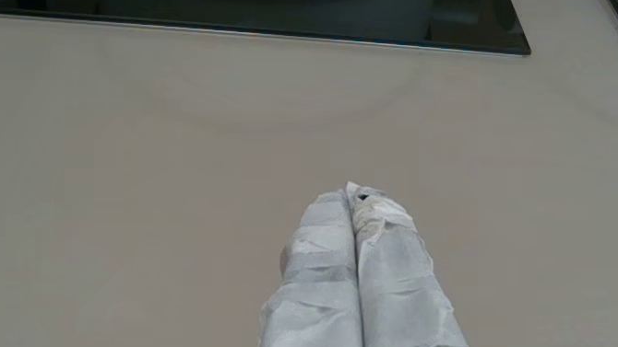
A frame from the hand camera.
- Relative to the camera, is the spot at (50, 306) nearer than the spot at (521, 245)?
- Yes.
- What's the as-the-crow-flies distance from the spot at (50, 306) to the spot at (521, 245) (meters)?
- About 0.225 metres.
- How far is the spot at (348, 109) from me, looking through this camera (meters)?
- About 0.358 metres.
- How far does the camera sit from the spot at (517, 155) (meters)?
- About 0.341 metres.
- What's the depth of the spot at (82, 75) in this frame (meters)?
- About 0.361 metres.
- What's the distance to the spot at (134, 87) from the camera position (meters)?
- About 0.356 metres.
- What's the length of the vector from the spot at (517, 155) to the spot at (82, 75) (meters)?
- About 0.260 metres.
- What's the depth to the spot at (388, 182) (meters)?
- About 0.318 metres.
